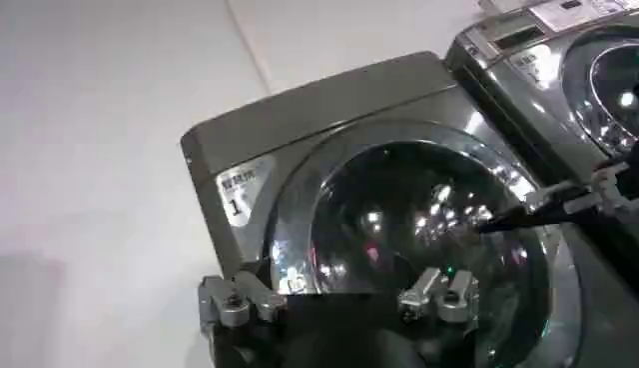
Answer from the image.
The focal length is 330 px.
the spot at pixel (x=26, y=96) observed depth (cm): 146.4
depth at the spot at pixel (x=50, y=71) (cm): 153.5
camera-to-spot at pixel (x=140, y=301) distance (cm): 113.7
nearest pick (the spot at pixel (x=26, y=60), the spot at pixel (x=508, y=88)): spot at pixel (x=508, y=88)
